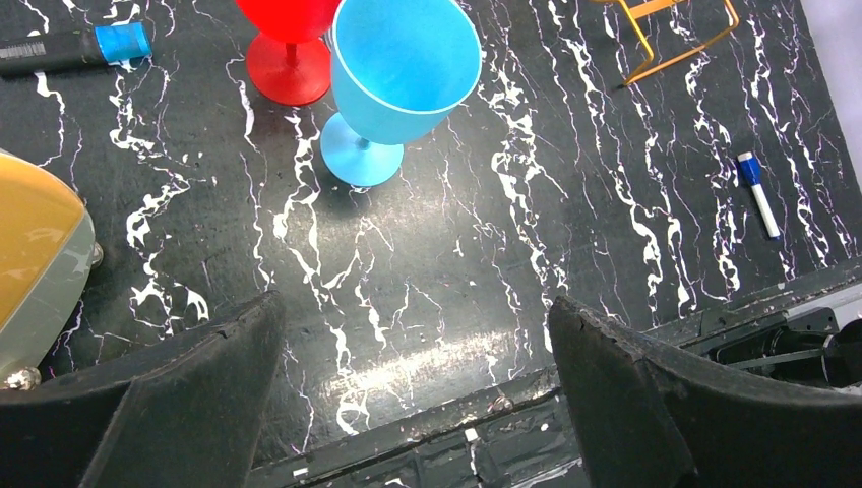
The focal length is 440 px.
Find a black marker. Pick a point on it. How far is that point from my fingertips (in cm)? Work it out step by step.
Where the fingertips would meet: pixel (416, 300), depth ≈ 14.9 cm
Black marker: pixel (94, 46), depth ≈ 33.0 cm
Forward = object depth - fingertip depth = 33.0 - 14.9 = 18.1 cm
Right of the fingertips ≈ -24.8 cm
Down from the fingertips ≈ -17.2 cm
Distance = √(forward² + right² + down²) = √(18.1² + (-24.8)² + (-17.2)²) = 35.2 cm
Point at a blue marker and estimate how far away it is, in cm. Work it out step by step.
Pixel: (749, 165)
Edge pixels: (745, 152), (771, 238)
Apparent span = √((771 - 745)² + (238 - 152)²) = 90 px
Real span ≈ 10.9 cm
Distance = focal length · real span / apparent span = 440 · 10.9 / 90 = 53.3 cm
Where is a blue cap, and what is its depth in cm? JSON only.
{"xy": [124, 45], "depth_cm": 33.7}
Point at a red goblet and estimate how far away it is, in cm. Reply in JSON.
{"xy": [289, 53], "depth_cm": 36.6}
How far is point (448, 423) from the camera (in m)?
0.39
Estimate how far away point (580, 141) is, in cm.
46.9
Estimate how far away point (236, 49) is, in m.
0.38
